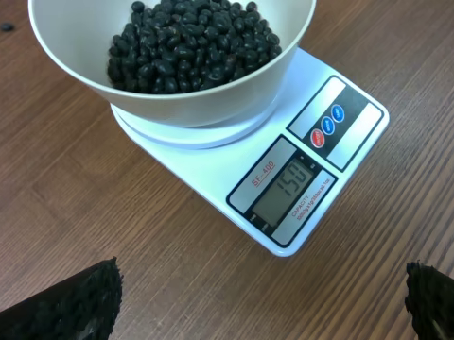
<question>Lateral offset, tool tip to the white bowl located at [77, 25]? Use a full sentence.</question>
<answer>The lateral offset of the white bowl located at [77, 25] from the gripper fingertips is 130 millimeters left.</answer>
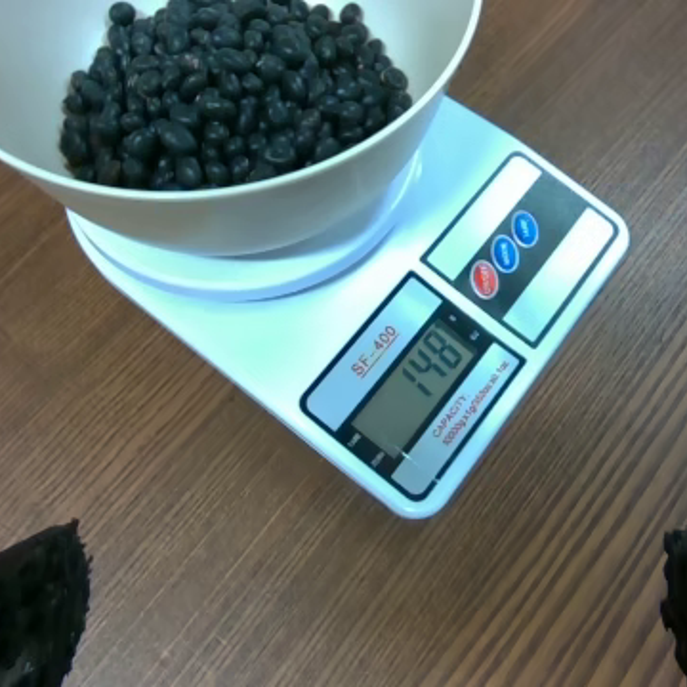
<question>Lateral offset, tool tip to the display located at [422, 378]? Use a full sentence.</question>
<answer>The lateral offset of the display located at [422, 378] from the gripper fingertips is 13 millimeters right.</answer>
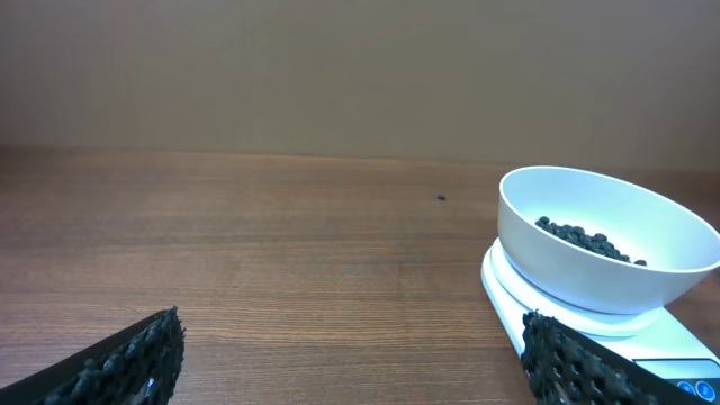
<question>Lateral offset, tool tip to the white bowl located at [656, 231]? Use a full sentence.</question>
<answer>The lateral offset of the white bowl located at [656, 231] from the gripper fingertips is 275 millimeters right.</answer>
